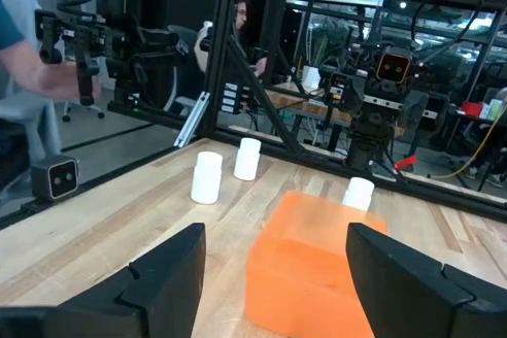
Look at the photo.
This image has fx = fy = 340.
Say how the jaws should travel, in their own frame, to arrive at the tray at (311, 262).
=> 6.2 centimeters right / 18.0 centimeters down / 26.0 centimeters forward
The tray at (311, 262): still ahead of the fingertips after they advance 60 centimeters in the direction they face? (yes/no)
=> no
